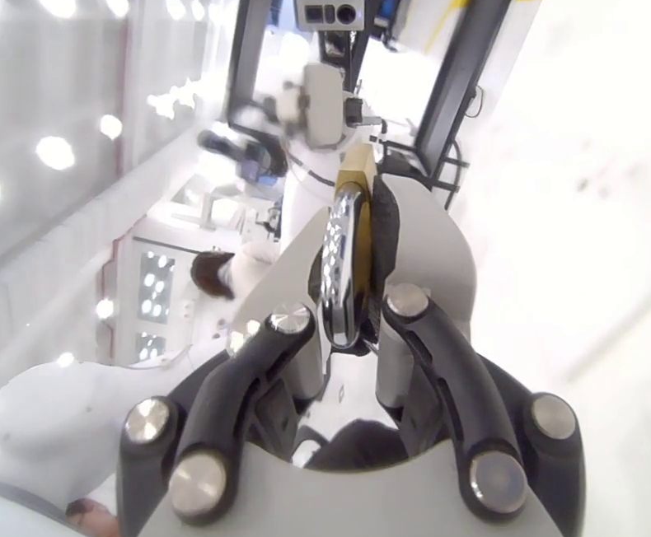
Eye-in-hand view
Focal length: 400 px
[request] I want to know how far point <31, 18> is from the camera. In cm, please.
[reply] 287.4
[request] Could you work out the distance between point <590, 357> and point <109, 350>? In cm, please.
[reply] 571.8
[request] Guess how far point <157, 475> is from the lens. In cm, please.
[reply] 7.2
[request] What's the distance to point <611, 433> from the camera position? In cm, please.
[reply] 23.9
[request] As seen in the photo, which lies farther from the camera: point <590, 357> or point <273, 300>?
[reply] point <590, 357>
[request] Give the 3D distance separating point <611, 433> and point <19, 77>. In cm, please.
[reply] 408.2
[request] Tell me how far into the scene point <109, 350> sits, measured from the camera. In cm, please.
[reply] 517.5
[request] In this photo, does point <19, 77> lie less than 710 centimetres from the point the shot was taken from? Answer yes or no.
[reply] Yes
